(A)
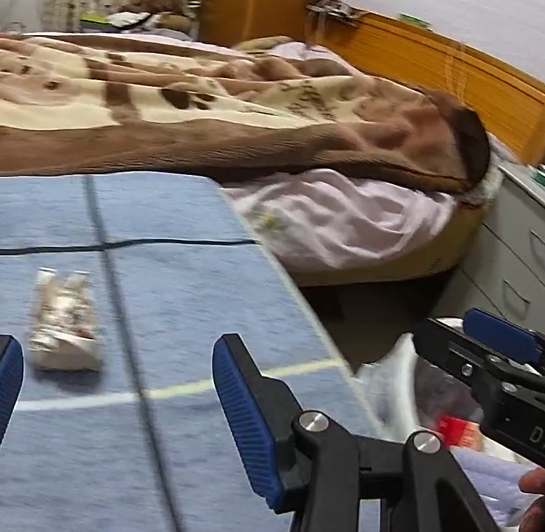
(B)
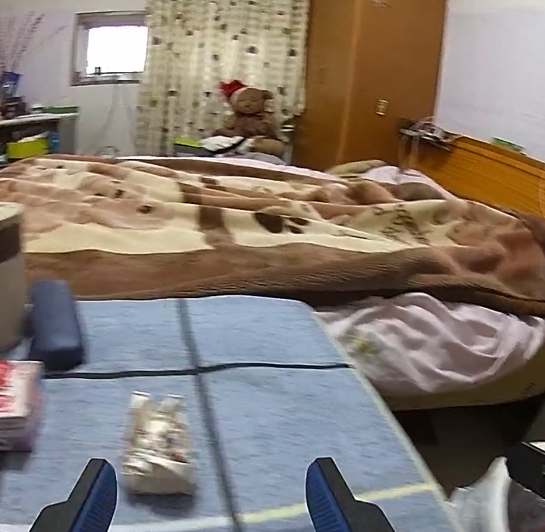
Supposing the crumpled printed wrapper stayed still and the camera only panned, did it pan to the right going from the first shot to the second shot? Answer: No
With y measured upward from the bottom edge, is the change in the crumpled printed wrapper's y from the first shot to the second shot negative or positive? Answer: Negative
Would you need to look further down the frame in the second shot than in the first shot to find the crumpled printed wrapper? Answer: Yes
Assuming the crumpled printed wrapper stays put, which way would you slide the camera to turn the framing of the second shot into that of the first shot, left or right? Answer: Right
